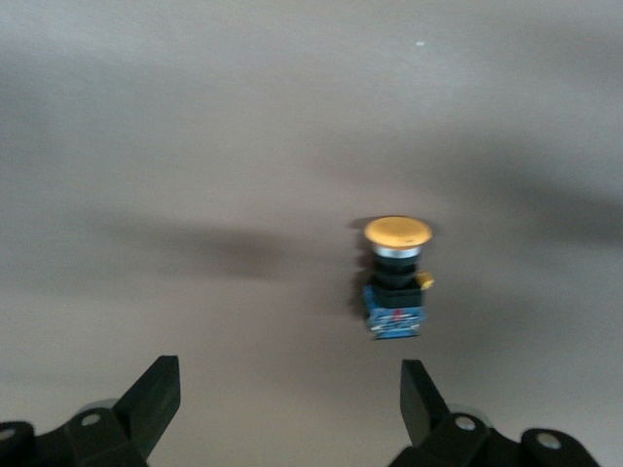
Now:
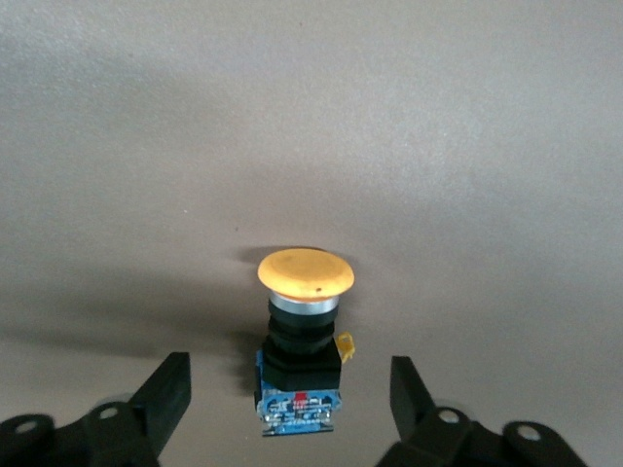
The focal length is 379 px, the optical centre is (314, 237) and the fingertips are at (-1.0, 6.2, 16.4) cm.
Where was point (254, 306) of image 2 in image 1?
[364, 254]
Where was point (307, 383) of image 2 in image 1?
[401, 303]
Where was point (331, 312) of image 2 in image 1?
[416, 256]
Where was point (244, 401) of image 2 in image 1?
[356, 320]
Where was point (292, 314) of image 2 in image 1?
[389, 258]
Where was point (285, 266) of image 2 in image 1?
[383, 228]
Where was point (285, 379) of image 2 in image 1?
[387, 301]
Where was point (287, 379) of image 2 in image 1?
[388, 301]
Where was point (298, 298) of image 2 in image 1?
[393, 247]
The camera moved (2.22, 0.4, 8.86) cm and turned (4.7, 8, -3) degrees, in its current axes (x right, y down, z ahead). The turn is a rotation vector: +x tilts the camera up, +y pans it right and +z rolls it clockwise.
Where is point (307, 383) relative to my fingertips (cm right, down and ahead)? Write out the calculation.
In image 1: (401, 303)
Lens distortion: small
Without the rotation = (401, 303) rotated by (-4.7, -8, 3) degrees = (343, 337)
Shift in y = 337 - 383 = -46 px
Pixels from centre = 337 - 237 = 100 px
Depth = (focal length * move down - pixels from centre * move ahead) / shift = (379 * 0.4 - 100 * 8.86) / (-46) = (151.6 - 886) / (-46) = -734.4 / (-46) = 16.0 cm
Right of the camera = (x - centre x) * depth / focal length = (307 - 314) * 16.0 / 379 = -0.3 cm
Down from the camera = (y - centre y) * depth / focal length = (383 - 237) * 16.0 / 379 = 6.2 cm
Offset = (right, down, depth) - fingertips = (-0.3, 6.2, 16.0) - (-1.0, 6.2, 16.4) = (0.7, 0.0, -0.4) cm
Between the fingers? yes
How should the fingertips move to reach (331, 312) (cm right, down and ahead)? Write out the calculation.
In image 1: (416, 256)
Lens distortion: small
Without the rotation = (416, 256) rotated by (-4.7, -8, 3) degrees = (360, 290)
Shift in x = 360 - 331 = 29 px
Pixels from centre = 360 - 314 = 46 px
Depth = (focal length * move right - pixels from centre * move ahead) / shift = (379 * 2.22 - 46 * 8.86) / 29 = (841.38 - 407.56) / 29 = 433.82 / 29 = 15.0 cm
Right of the camera = (x - centre x) * depth / focal length = (331 - 314) * 15.0 / 379 = 0.7 cm
Down from the camera = (y - centre y) * depth / focal length = (312 - 237) * 15.0 / 379 = 3.0 cm
Offset = (right, down, depth) - fingertips = (0.7, 3.0, 15.0) - (-1.0, 6.2, 16.4) = (1.7, -3.2, -1.4) cm
Between the fingers? no
